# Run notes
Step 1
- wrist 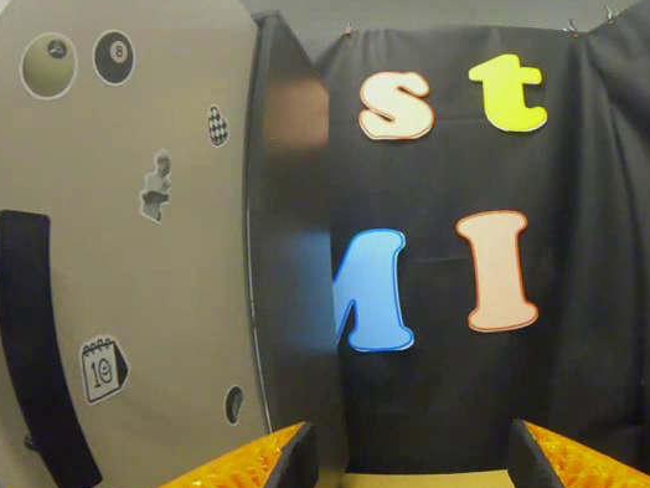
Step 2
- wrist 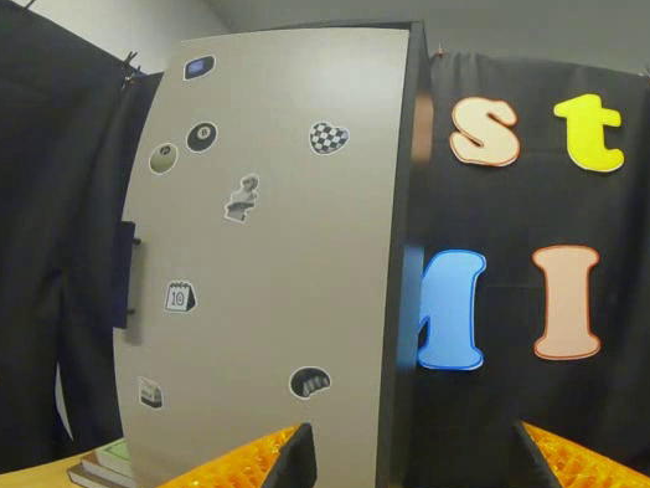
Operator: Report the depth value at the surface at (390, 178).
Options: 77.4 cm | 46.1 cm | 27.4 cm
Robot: 46.1 cm
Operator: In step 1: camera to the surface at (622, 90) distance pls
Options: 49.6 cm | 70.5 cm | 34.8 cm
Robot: 70.5 cm
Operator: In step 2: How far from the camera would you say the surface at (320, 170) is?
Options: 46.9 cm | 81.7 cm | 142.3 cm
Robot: 46.9 cm
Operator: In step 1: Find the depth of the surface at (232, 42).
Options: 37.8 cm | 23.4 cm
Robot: 37.8 cm
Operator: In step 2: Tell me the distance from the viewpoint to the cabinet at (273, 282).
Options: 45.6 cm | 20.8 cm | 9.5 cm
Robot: 45.6 cm
